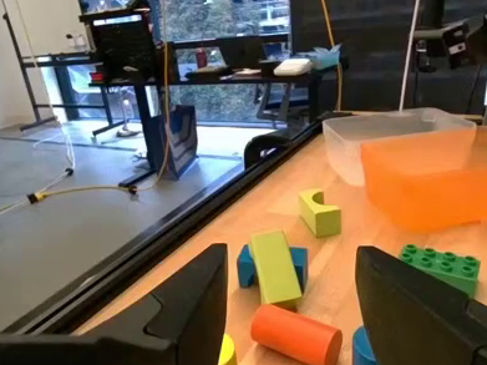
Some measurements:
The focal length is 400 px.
Q1. Shove the orange cylinder located at (289, 333) toward the green studded brick located at (456, 269): does it go right or left in this picture?
A1. Right

Q2. Splitting the image with a vertical line between the orange cylinder located at (289, 333) and the green studded brick located at (456, 269), is the green studded brick located at (456, 269) in the right or left part?
A2. Right

